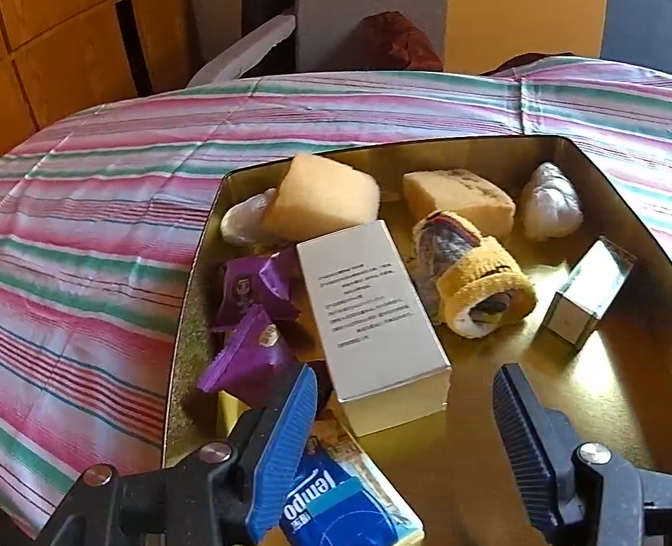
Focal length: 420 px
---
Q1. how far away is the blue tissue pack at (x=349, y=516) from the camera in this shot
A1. roughly 15.4 centimeters

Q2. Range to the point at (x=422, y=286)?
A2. roughly 22.6 centimeters

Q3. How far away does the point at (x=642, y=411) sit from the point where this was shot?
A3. roughly 18.2 centimeters

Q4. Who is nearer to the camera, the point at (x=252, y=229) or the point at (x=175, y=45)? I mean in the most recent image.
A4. the point at (x=252, y=229)

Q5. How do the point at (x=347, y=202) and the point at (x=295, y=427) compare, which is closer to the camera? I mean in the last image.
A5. the point at (x=295, y=427)

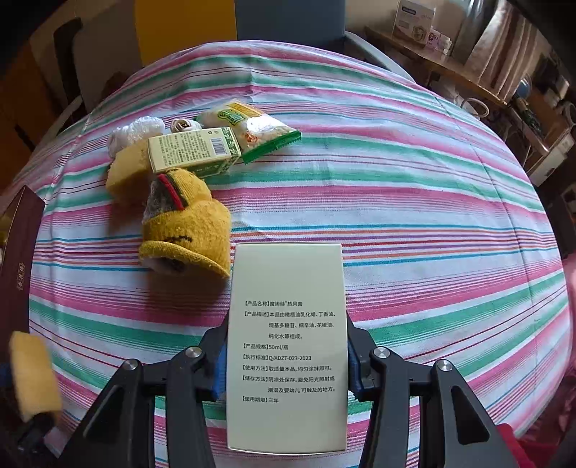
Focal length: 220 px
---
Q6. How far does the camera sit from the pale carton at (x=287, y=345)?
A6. roughly 7.9 centimeters

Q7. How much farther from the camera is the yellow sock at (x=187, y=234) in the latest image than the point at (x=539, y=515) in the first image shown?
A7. 5.2 centimeters

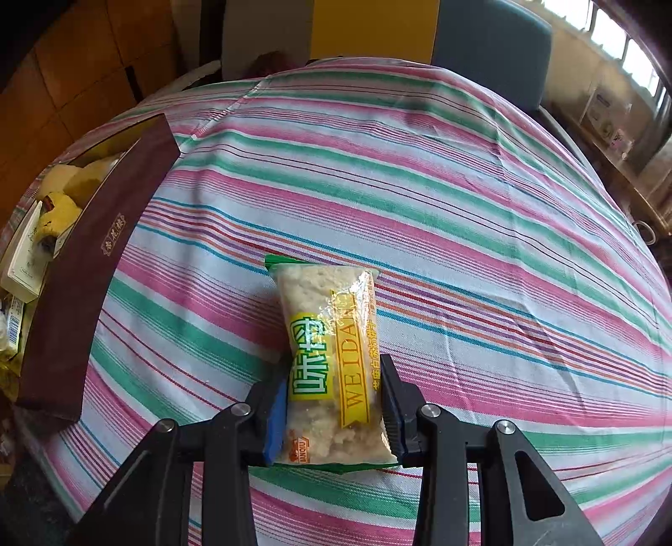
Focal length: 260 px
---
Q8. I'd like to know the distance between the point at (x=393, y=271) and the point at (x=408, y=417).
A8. roughly 9.5 centimeters

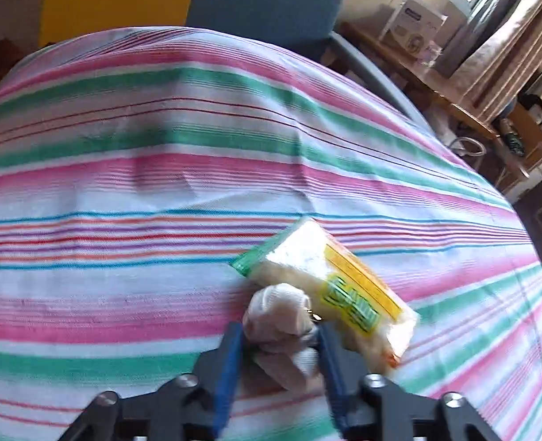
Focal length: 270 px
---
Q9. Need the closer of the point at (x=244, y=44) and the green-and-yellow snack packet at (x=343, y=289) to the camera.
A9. the green-and-yellow snack packet at (x=343, y=289)

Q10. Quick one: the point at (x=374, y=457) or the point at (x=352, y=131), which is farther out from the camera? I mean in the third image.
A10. the point at (x=352, y=131)

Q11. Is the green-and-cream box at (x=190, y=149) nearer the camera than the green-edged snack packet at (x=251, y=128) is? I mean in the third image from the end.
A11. yes

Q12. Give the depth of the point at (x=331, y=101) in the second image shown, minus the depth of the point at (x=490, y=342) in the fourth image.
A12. 5.3 centimeters

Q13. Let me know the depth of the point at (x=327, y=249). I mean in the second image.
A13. roughly 9.5 centimeters

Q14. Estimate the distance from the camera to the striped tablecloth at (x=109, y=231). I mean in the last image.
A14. roughly 13.0 centimeters

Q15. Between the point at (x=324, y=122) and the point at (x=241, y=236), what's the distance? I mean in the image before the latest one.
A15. roughly 16.9 centimeters

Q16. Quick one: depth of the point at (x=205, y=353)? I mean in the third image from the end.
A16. roughly 7.6 centimeters

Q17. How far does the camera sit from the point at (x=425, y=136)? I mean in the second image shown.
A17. roughly 21.4 centimeters

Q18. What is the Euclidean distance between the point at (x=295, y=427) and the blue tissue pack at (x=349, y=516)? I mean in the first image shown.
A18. roughly 8.6 centimeters

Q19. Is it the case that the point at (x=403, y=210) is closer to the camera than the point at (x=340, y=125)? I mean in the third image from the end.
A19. yes

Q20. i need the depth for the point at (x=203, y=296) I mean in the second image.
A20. roughly 13.9 centimeters

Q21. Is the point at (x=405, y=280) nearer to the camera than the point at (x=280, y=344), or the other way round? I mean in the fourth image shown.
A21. the point at (x=280, y=344)

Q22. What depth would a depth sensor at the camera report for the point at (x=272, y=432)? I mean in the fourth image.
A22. roughly 10.0 centimeters

